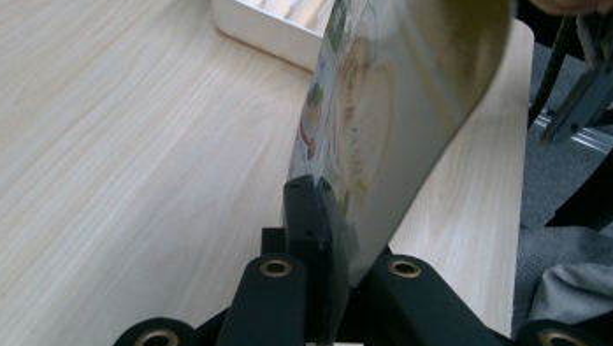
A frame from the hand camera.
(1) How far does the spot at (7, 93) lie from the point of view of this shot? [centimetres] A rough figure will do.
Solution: 30 cm
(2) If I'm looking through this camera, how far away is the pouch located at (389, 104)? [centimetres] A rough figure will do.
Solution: 7 cm
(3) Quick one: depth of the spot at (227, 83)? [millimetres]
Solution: 351 mm
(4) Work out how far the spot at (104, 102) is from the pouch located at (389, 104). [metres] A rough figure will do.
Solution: 0.31 m
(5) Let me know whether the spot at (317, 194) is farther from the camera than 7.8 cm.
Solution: yes
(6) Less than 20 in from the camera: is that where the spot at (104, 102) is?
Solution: yes
